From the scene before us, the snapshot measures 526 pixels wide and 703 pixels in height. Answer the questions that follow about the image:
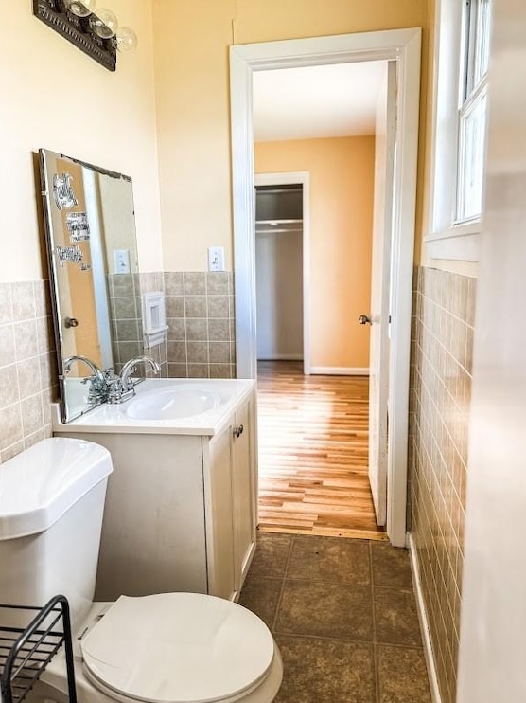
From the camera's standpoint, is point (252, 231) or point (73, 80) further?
point (252, 231)

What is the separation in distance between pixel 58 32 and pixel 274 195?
482 cm

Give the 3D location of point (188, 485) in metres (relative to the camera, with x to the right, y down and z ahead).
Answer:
(-0.23, 0.41, 1.62)

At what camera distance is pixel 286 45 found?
7.40 ft

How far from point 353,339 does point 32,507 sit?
4.82 m

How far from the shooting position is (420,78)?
217 cm

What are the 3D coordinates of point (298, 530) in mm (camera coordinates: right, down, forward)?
(174, 879, 2633)

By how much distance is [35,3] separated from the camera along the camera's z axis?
1504 millimetres

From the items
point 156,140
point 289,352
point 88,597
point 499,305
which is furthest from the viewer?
point 289,352

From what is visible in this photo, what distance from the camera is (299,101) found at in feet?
13.2

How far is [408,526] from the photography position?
97.4 inches

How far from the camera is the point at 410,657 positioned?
182 centimetres

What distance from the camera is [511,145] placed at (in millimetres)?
585

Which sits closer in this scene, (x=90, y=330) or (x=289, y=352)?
(x=90, y=330)

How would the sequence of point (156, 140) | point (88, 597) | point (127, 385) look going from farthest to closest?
1. point (156, 140)
2. point (127, 385)
3. point (88, 597)

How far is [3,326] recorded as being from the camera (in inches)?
55.5

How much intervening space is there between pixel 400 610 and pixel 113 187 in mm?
1948

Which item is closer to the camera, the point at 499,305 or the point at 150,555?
the point at 499,305

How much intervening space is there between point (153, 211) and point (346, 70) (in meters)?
1.75

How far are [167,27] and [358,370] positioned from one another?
13.3 ft

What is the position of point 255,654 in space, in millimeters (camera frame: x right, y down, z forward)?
(-17, 697, 1233)

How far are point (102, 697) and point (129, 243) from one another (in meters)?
1.57

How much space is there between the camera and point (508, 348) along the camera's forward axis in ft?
1.91
